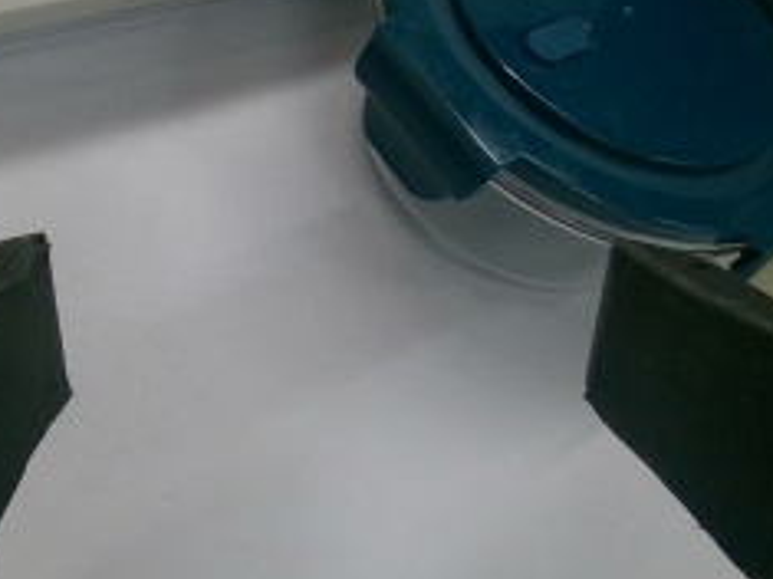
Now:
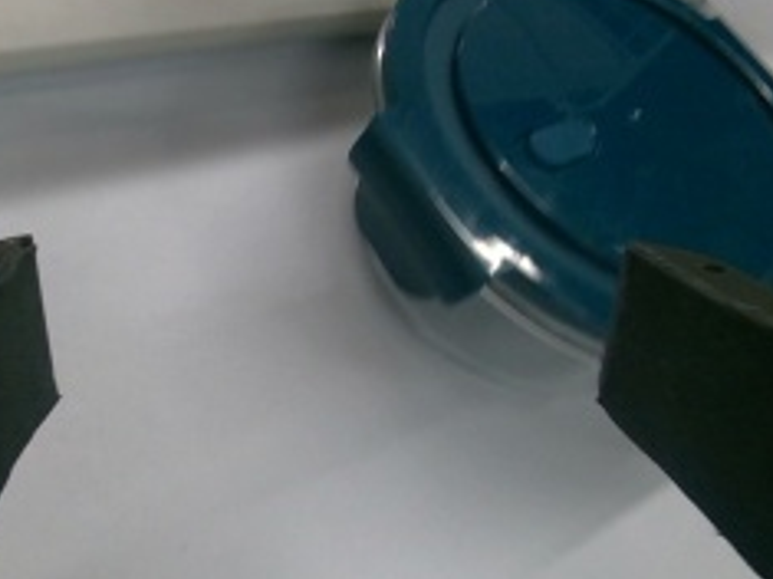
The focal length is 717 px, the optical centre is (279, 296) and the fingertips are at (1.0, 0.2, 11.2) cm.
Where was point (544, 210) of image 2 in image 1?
[546, 104]
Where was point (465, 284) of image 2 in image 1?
[474, 179]
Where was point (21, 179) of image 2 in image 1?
[3, 146]
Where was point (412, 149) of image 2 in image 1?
[414, 55]
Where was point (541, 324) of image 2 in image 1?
[549, 214]
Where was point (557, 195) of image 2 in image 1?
[557, 89]
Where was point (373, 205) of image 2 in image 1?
[381, 114]
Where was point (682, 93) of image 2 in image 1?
out of view
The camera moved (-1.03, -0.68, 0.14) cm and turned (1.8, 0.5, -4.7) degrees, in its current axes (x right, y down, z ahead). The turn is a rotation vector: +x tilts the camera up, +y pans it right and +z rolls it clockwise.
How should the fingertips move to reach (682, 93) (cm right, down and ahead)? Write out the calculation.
Same point in image 1: out of view, so can't triangulate
Depth by eye ≈ 21.2 cm
Right of the camera = (x - centre x) * depth / focal length = (682 - 279) * 21.2 / 717 = 11.9 cm
Down from the camera = (y - centre y) * depth / focal length = (93 - 296) * 21.2 / 717 = -6.0 cm
From the fingertips = (right, down, depth) - fingertips = (11.9, -6.0, 21.2) - (1.0, 0.2, 11.2) = (10.9, -6.2, 10.0) cm
Between the fingers? no
